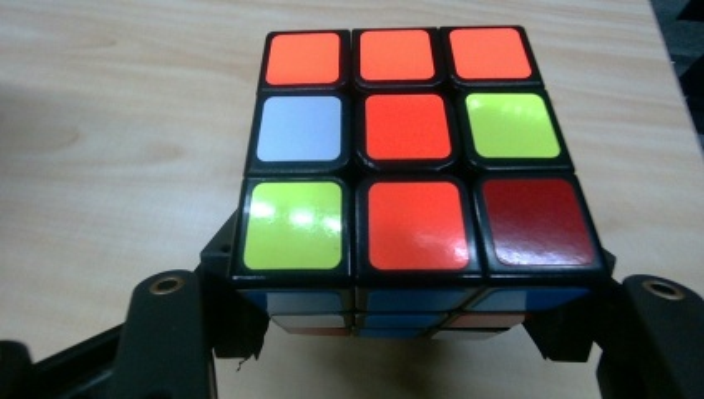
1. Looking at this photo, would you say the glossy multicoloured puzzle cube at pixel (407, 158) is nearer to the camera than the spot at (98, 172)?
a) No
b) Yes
b) Yes
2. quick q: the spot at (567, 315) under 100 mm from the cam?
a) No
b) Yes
b) Yes
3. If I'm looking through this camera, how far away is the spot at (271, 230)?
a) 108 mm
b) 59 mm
b) 59 mm
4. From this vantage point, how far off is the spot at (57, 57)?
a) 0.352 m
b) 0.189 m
b) 0.189 m
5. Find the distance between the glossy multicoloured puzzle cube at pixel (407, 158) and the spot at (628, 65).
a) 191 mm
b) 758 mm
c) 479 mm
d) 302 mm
a) 191 mm
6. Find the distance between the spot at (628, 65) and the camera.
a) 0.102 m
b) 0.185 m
b) 0.185 m
